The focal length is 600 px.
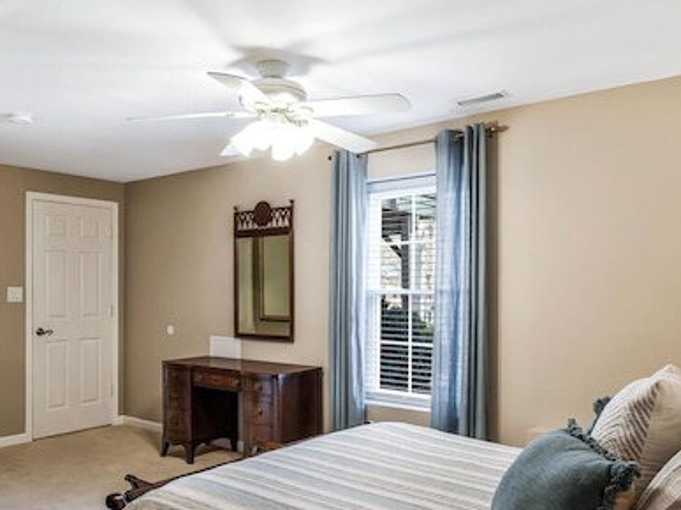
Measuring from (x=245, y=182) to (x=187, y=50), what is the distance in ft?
7.90

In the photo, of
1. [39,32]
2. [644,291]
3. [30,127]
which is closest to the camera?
[39,32]

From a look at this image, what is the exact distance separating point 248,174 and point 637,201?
296cm

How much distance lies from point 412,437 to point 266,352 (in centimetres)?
242

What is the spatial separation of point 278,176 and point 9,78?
7.24ft

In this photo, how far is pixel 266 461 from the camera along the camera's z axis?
2.23 m

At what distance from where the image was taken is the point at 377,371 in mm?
4338

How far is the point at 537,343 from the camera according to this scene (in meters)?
3.60

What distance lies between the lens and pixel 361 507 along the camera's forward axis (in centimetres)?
178

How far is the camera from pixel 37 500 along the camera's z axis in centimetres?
366

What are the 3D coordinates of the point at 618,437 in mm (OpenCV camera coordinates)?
(689, 456, 1525)

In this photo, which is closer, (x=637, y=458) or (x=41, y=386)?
(x=637, y=458)

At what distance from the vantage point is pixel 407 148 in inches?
165

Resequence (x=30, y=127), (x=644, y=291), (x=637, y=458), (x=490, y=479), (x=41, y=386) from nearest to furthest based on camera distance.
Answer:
(x=637, y=458) → (x=490, y=479) → (x=644, y=291) → (x=30, y=127) → (x=41, y=386)

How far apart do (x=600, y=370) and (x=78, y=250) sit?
4.59 m

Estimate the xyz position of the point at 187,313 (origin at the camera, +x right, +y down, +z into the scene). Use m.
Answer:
(-1.43, 0.55, 5.48)

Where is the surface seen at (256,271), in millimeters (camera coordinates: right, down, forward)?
(-716, 145, 5010)

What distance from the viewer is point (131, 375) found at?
589 centimetres

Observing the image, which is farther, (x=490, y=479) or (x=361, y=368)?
(x=361, y=368)

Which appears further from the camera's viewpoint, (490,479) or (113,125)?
(113,125)

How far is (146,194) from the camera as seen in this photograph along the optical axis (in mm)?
5883

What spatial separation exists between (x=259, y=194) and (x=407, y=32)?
8.46ft

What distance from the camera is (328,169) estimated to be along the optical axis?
15.0ft
